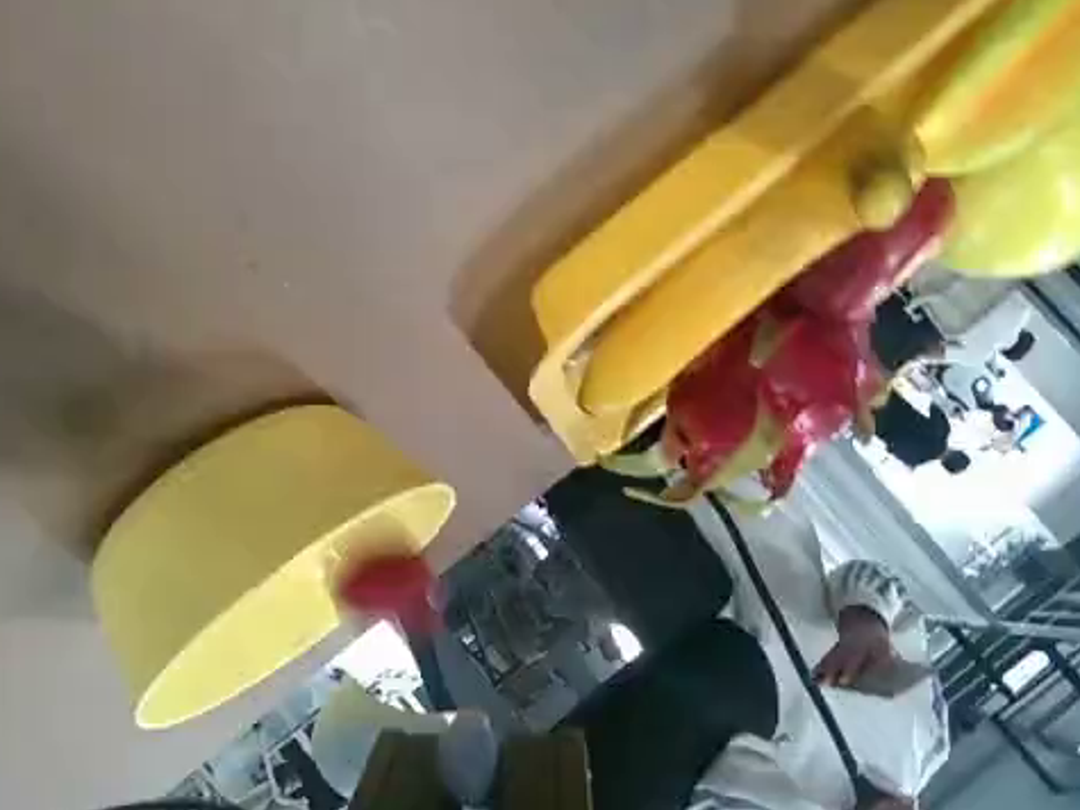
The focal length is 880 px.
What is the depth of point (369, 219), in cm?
21.3
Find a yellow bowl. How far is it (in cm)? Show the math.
Pixel: (214, 567)
Edges: (115, 649), (393, 447)
Size in the image = √((393 − 115)² + (649 − 447)²) = 344 px
True size ≈ 9.6 cm
Depth = focal length × true size ÷ size in the image = 880 × 9.6 ÷ 344 = 24.6 cm
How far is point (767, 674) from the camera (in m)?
1.23
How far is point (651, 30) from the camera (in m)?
0.23
